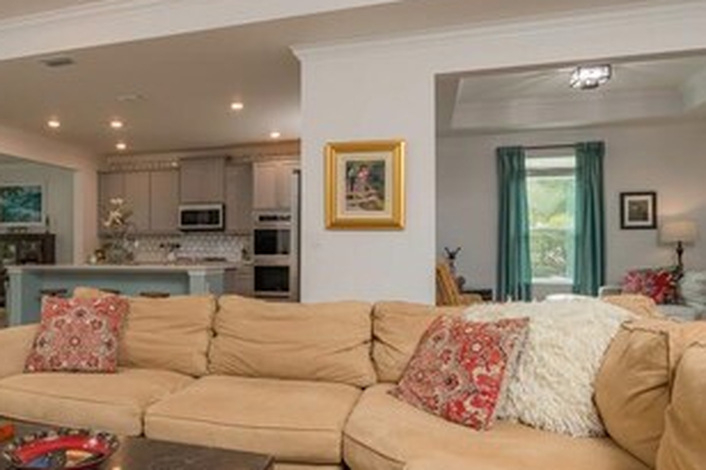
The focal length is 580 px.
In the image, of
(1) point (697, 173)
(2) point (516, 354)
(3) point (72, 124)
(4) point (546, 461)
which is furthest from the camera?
(1) point (697, 173)

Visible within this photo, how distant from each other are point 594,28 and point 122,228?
21.3ft

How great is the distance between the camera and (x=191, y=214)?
26.5ft

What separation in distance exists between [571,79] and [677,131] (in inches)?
87.6

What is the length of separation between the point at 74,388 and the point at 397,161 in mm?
2641

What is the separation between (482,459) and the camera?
6.35 ft

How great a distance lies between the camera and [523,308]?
2602 millimetres

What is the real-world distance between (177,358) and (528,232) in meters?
6.00

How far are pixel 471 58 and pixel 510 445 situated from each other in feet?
9.37

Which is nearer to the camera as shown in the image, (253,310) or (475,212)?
(253,310)

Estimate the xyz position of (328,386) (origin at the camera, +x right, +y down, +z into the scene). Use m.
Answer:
(-0.14, 0.67, 2.60)

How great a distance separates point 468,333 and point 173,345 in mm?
1401

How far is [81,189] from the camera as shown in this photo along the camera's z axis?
26.3ft

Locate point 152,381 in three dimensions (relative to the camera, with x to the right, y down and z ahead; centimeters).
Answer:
(-94, 68, 252)

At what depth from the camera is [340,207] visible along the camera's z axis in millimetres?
4192

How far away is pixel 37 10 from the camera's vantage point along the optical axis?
3.76 meters

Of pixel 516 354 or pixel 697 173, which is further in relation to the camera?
pixel 697 173

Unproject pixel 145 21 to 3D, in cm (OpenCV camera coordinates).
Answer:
(-144, -148, 376)

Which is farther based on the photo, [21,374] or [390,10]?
[390,10]

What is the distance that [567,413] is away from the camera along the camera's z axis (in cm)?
219

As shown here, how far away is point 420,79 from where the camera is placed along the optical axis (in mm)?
4202

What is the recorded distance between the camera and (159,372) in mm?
2704

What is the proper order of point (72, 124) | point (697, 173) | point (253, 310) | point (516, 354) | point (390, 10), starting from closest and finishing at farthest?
point (516, 354)
point (253, 310)
point (390, 10)
point (72, 124)
point (697, 173)
